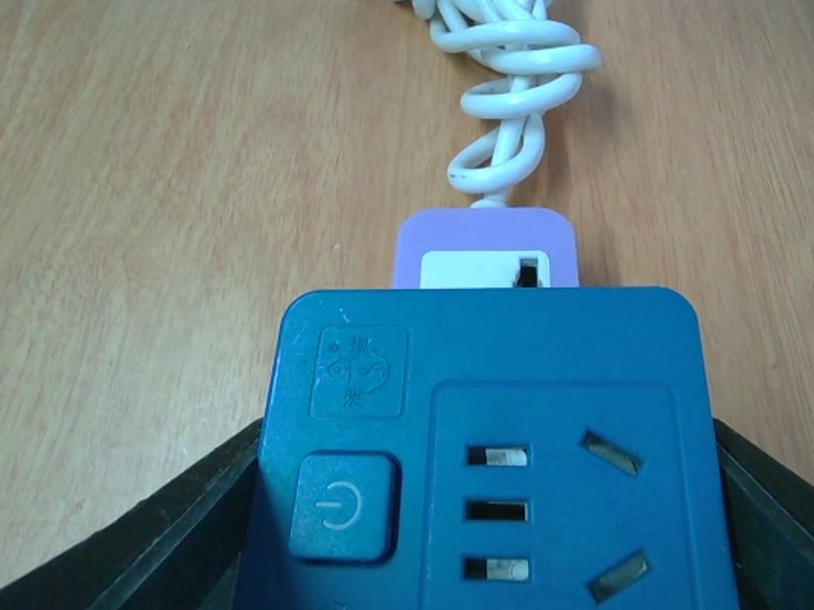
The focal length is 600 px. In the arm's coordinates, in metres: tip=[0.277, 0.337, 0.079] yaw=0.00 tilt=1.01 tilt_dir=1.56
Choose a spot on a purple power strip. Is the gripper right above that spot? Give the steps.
Purple power strip: pixel (504, 228)
Where the gripper would land: (484, 452)
Offset right in the picture ~ 0.006 m
Offset up in the picture ~ 0.067 m
Picture right, in the arm's axes = (cos(yaw), sin(yaw)) = (cos(0.00), sin(0.00)) = (1.000, 0.000)
Picture up, in the arm's axes = (-sin(yaw), cos(yaw)) = (0.000, 1.000)
Move = offset right * picture right + offset up * picture up = 0.006 * (1.000, 0.000) + 0.067 * (0.000, 1.000) = (0.006, 0.067) m
Goal = tip + move = (0.277, 0.337) + (0.006, 0.067) = (0.283, 0.404) m
Distance to move = sqrt(0.006**2 + 0.067**2) = 0.067 m
Lined up (within 0.02 m)? 0.067 >= 0.02, so no
